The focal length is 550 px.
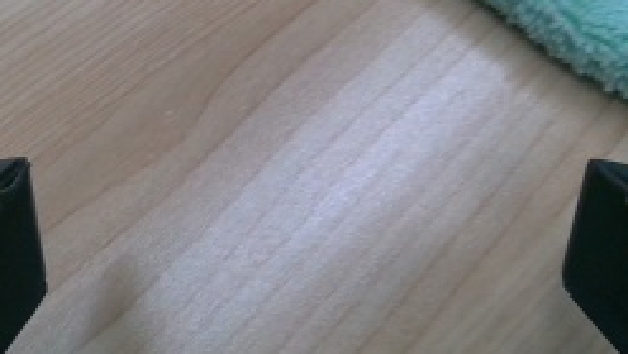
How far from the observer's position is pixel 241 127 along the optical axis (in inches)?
5.02

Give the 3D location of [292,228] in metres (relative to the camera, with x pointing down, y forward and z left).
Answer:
(0.011, 0.118, 0.005)

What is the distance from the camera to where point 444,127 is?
12.9cm

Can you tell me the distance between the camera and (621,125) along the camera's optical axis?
13.0 centimetres

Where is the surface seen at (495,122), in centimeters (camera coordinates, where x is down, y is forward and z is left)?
(-1.2, 12.9, -4.1)

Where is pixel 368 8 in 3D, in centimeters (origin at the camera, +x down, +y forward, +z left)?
(-4.3, 14.2, -1.4)

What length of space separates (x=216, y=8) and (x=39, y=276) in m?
0.085

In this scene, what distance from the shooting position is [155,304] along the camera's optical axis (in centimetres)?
11.1

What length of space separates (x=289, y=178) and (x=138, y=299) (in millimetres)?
42

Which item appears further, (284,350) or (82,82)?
(82,82)

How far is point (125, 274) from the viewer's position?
113 millimetres

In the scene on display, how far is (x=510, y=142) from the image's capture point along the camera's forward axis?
127mm

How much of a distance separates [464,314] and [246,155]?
2.25 inches

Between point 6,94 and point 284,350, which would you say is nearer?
point 284,350

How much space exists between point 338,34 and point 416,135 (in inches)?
1.31

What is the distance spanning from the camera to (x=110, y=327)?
0.356 ft

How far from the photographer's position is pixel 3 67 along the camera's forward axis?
133 millimetres

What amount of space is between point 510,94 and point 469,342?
5.9 centimetres

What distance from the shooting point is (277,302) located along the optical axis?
0.111 meters

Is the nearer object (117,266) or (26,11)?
(117,266)

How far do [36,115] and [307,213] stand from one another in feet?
0.229
